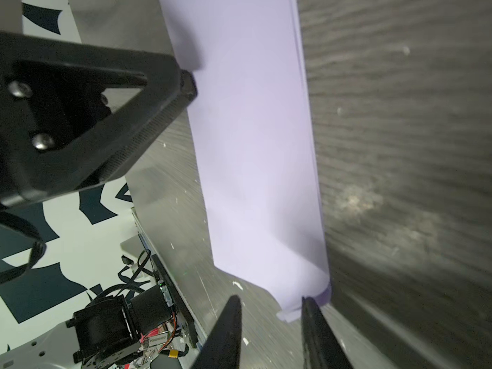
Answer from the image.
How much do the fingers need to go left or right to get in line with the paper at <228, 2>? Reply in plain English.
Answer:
Laterally, the paper at <228, 2> lies away from the gripper tips by 1.4 cm to the left.
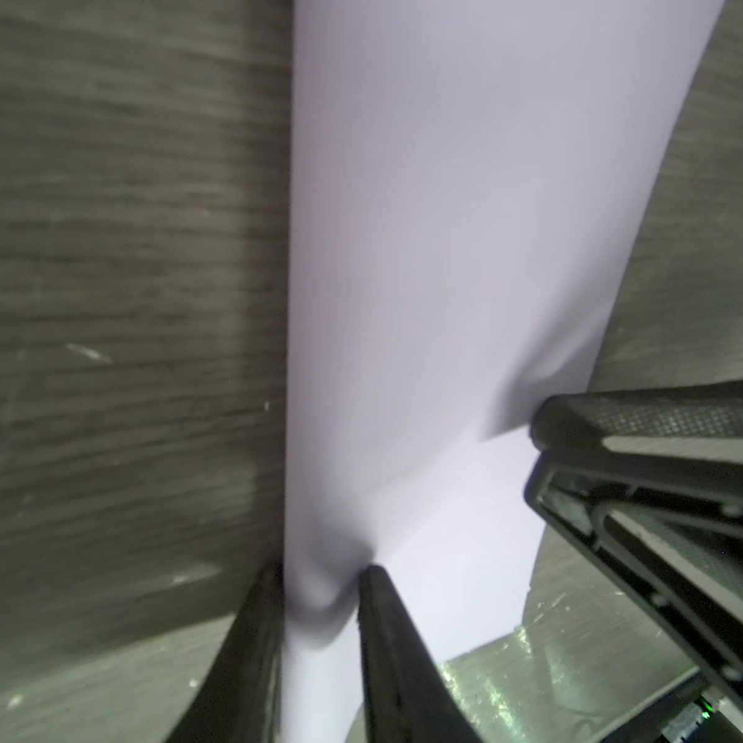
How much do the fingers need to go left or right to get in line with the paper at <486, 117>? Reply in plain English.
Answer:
Laterally, the paper at <486, 117> lies away from the gripper tips by 2.7 cm to the right.
